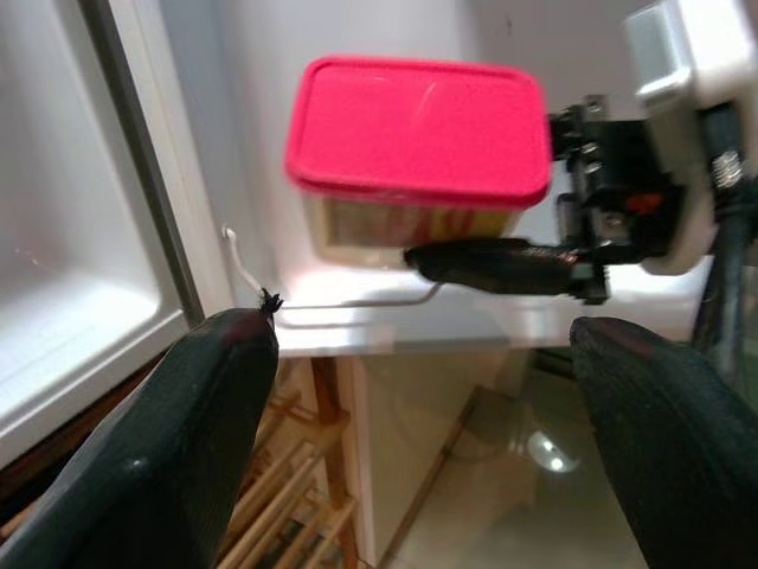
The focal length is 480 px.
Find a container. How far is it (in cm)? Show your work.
Position in the image: (417, 132)
Opposite edges: (284, 158), (550, 172)
Apparent size = √((550 - 284)² + (172 - 158)²) = 266 px
True size ≈ 9.3 cm
Depth = focal length · true size / apparent size = 480 · 9.3 / 266 = 16.8 cm
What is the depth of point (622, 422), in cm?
7.8
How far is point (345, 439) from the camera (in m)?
0.595
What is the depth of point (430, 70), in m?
0.180
